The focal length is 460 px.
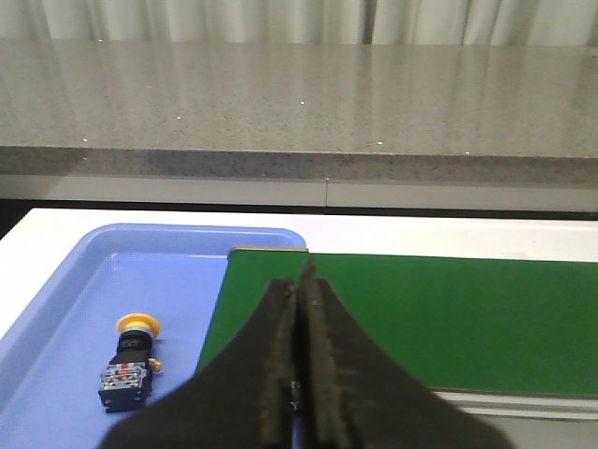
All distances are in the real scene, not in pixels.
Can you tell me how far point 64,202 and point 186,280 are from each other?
260 millimetres

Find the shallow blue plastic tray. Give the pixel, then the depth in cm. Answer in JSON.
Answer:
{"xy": [65, 318], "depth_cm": 45.8}

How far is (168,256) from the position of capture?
0.54 meters

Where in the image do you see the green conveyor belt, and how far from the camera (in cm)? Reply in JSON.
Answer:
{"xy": [448, 318], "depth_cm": 37.4}

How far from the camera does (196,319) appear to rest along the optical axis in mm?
458

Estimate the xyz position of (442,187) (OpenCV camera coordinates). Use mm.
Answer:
(189, -21, 610)

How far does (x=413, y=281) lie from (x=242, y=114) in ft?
1.30

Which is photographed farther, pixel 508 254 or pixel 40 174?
pixel 40 174

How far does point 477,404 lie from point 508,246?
0.29 metres

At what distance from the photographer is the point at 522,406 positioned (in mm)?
318

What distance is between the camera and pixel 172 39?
1.11 metres

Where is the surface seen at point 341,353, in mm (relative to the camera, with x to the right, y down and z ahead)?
(7, 26, 80)

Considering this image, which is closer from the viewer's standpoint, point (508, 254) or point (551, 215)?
point (508, 254)

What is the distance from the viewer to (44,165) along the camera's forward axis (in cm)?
60.7

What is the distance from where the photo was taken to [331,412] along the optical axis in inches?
2.69

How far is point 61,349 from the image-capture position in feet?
1.40

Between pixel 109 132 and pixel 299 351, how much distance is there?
0.60 meters

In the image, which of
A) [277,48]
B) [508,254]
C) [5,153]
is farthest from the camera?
[277,48]

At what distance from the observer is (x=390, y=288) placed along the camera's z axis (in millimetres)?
405

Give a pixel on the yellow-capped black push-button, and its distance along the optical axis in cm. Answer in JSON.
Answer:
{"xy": [130, 364], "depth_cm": 37.5}
